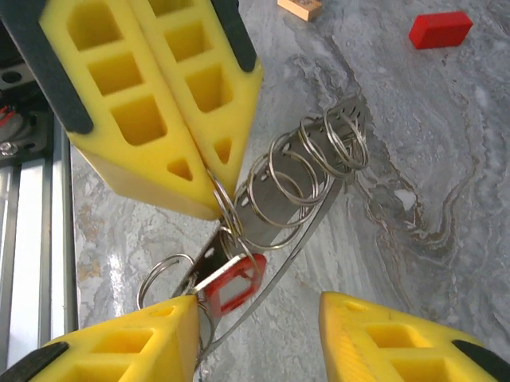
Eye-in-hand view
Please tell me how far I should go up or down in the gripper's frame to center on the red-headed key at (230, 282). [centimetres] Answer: 0.2 up
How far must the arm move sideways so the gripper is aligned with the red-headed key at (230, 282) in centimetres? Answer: 0.9 left
